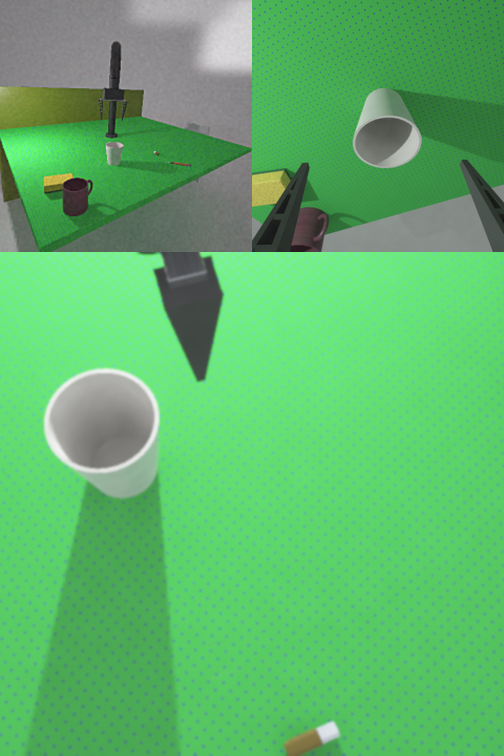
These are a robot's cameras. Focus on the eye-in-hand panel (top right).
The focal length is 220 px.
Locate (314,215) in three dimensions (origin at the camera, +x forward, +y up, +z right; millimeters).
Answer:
(500, -205, -147)

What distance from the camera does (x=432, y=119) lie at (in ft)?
1.225

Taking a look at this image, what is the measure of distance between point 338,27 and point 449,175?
35.4cm

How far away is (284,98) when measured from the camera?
1.127 ft

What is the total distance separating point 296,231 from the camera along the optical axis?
0.466 m

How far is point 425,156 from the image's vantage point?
1.393 feet

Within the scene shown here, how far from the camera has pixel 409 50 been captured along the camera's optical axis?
304mm

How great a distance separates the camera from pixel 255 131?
380 millimetres

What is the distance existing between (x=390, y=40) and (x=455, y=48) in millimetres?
91

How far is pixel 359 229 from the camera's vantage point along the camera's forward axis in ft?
5.633

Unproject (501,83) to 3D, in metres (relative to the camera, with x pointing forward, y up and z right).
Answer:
(0.337, 0.065, 0.189)

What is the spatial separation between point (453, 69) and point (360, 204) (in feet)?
1.191

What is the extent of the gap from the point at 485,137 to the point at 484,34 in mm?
187

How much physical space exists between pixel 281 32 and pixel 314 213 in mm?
392

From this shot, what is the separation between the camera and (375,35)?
0.956 ft

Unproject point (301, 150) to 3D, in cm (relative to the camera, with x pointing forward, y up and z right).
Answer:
(40.9, -4.7, -14.4)

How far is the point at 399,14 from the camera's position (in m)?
0.277
